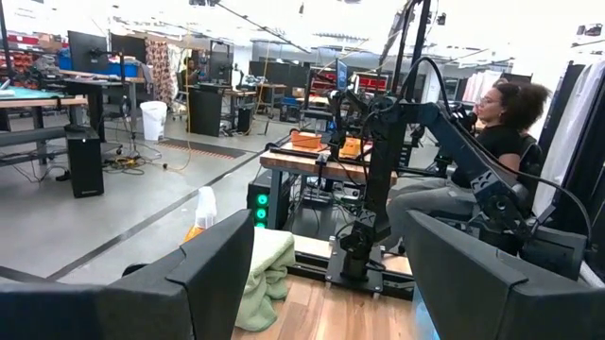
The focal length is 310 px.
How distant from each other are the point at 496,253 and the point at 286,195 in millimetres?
2210

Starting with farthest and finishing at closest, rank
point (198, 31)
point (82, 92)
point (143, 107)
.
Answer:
1. point (198, 31)
2. point (143, 107)
3. point (82, 92)

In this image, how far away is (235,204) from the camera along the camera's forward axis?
10.387 feet

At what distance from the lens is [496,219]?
475 millimetres

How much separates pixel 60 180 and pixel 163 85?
283.1cm

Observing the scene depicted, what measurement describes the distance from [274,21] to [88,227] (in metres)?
4.52

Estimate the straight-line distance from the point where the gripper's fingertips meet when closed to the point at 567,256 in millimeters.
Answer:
500

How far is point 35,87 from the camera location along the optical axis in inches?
126.92

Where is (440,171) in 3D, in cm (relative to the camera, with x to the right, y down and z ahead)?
(79.0, -0.6, 177.9)

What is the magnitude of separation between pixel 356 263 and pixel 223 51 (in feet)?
18.77

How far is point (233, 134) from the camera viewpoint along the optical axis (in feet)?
20.25

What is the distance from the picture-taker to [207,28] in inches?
218.03

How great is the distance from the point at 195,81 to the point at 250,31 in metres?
1.36

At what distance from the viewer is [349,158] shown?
1883 millimetres

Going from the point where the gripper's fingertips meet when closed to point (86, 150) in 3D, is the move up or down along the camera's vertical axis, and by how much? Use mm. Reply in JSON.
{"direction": "up", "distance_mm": 225}

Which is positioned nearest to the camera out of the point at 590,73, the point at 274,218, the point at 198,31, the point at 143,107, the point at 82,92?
the point at 274,218

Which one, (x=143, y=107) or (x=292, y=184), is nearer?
(x=292, y=184)

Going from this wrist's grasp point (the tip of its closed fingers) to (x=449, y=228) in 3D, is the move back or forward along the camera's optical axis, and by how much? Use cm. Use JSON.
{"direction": "back", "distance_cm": 2.0}

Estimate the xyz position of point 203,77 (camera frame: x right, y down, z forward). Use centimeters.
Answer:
(-186.5, -175.3, 565.1)

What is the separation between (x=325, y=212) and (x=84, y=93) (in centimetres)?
305.4

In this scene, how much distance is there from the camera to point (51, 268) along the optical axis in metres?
1.93

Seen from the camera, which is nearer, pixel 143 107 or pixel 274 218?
pixel 274 218

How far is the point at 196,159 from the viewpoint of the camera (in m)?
4.53

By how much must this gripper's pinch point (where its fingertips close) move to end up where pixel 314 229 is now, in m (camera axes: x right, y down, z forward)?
(0.069, 0.443, 2.354)

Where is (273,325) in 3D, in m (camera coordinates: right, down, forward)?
(-0.057, 0.283, 0.564)

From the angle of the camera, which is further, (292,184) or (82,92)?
(82,92)

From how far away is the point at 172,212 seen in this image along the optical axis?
2.86 m
